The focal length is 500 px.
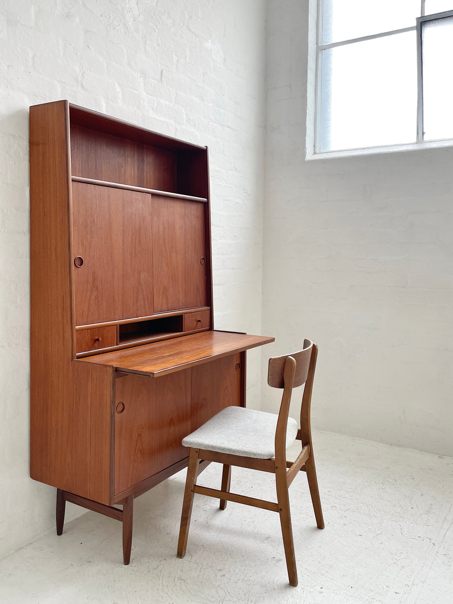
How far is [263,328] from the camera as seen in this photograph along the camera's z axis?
3.55 m

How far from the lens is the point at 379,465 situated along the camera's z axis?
9.15 ft

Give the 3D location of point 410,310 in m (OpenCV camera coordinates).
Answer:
(1.11, 0.05, 3.02)

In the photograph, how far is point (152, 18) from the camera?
2.45 meters

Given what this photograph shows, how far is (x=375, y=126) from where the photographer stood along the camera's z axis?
3.19 m

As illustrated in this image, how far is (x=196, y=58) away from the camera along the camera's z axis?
9.11ft

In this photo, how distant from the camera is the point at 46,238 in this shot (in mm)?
1837

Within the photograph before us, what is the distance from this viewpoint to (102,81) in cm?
219

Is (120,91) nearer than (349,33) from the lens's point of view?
Yes

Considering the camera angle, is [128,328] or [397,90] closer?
[128,328]

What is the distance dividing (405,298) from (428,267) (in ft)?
0.75

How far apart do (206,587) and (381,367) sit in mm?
1840

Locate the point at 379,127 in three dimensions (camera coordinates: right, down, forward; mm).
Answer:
(975, -1107, 3174)

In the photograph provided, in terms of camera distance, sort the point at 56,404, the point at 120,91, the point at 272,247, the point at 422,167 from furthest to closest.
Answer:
1. the point at 272,247
2. the point at 422,167
3. the point at 120,91
4. the point at 56,404

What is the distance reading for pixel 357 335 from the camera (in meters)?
3.19

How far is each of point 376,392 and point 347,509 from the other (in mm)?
1031

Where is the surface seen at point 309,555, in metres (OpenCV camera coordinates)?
(0.32, 0.98, 1.92)

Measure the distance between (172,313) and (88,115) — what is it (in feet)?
2.93

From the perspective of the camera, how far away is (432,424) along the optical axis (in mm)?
2988

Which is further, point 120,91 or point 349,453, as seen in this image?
point 349,453

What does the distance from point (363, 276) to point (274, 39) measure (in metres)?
1.71

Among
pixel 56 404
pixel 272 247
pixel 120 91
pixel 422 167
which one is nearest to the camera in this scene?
pixel 56 404

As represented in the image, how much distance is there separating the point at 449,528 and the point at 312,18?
10.1 ft
